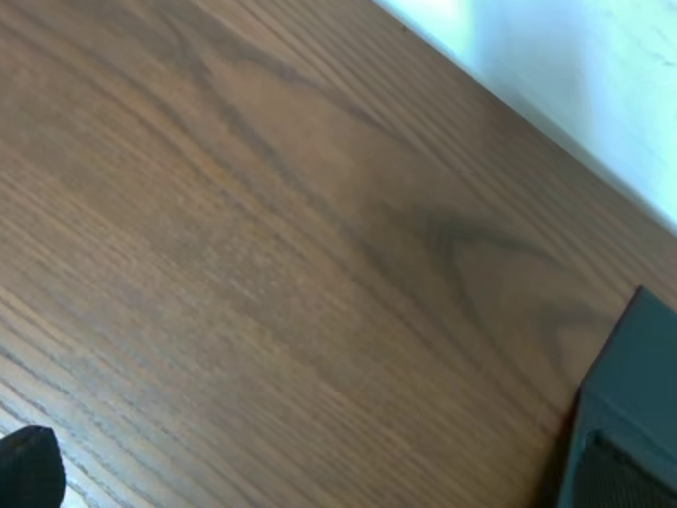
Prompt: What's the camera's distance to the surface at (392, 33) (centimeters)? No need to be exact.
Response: Approximately 37 cm.

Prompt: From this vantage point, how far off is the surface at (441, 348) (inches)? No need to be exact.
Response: 13 in or so.

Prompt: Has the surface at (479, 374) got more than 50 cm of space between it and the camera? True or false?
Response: false

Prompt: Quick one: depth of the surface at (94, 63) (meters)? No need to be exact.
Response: Close to 0.32 m.

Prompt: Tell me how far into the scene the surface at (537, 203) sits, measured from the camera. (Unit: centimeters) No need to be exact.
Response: Roughly 37 cm from the viewpoint.

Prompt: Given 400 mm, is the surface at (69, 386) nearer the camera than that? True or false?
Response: true

